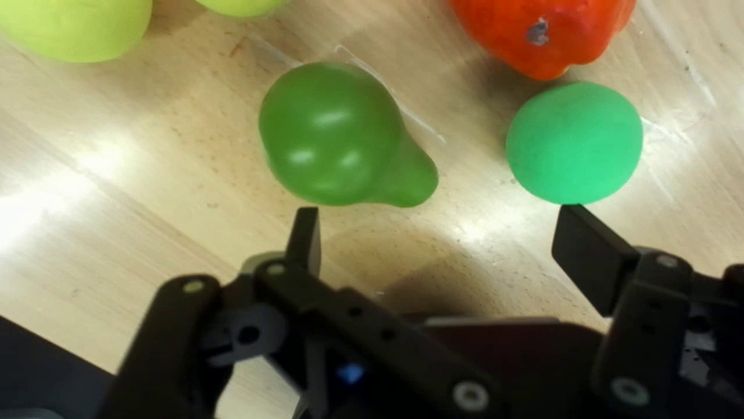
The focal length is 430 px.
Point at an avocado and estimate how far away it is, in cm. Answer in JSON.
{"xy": [337, 133], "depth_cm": 18.1}
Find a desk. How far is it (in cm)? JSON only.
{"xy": [174, 201], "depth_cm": 24.6}
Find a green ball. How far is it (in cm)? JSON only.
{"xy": [575, 142], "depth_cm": 18.8}
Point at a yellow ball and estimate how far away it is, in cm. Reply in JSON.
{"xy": [75, 27], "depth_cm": 16.9}
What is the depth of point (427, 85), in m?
0.225
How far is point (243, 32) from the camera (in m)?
0.215
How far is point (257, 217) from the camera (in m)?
0.249
